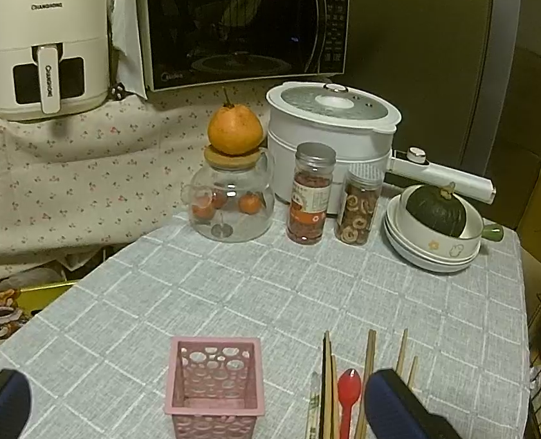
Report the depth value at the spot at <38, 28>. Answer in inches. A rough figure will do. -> 20 in
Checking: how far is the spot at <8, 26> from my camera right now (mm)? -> 501 mm
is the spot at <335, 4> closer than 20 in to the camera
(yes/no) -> no
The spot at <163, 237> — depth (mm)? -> 591 mm
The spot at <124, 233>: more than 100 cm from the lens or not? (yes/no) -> no
